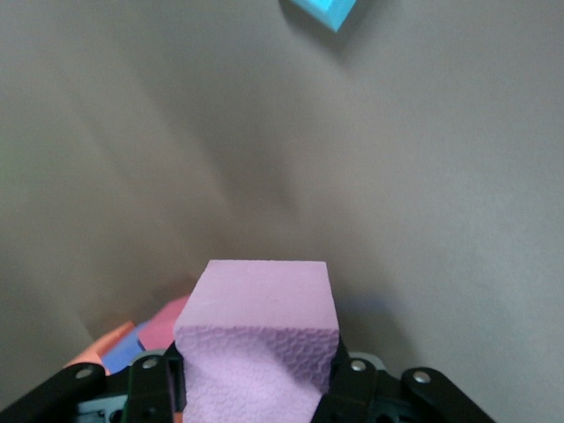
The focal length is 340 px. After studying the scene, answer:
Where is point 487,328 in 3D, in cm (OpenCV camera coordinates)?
(18.1, 10.1, 30.2)

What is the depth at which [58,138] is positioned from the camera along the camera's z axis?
0.36 meters

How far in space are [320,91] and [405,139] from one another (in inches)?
3.16

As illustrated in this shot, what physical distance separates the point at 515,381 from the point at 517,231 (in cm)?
14.5

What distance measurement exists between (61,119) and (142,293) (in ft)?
0.68

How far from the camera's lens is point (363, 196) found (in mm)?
297

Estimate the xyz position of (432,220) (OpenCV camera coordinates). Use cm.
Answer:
(12.5, 0.5, 28.8)

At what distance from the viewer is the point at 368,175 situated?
29.1 centimetres

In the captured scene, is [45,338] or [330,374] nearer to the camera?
[330,374]

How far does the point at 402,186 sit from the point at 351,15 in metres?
0.14

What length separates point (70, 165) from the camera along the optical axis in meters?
0.37

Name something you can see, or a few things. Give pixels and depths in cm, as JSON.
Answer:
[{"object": "pink cube", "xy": [260, 339], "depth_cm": 12.3}]

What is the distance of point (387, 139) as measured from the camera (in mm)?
279

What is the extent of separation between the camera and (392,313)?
32.1 centimetres

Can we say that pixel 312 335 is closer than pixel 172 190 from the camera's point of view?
Yes

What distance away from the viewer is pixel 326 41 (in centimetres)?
26.9

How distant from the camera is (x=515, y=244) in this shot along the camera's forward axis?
0.28 metres

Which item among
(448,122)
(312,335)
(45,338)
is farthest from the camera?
(45,338)
